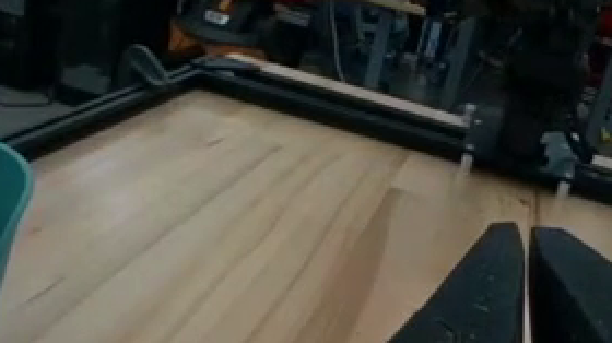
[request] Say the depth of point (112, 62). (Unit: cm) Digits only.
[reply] 344.1
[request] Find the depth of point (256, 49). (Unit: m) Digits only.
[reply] 3.340
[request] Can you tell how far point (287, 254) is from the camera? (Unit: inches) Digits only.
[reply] 20.9
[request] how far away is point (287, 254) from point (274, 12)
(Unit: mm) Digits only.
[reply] 3100
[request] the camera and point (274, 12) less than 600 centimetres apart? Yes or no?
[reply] yes
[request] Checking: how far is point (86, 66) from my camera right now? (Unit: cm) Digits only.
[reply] 349.4
